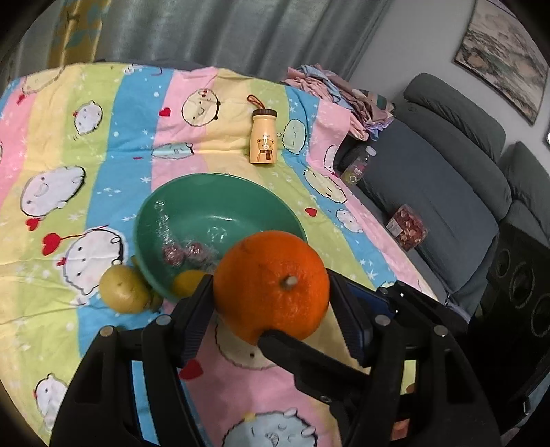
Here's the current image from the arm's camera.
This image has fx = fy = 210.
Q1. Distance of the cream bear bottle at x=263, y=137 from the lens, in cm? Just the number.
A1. 47.4

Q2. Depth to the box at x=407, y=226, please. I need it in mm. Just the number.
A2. 560

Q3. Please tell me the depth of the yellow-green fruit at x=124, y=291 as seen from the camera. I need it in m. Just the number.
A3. 0.161

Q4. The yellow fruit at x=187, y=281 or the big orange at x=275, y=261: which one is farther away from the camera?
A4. yellow fruit

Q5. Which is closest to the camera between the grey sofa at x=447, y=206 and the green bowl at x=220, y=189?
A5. green bowl

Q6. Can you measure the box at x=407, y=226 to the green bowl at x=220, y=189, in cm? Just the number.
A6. 55.3

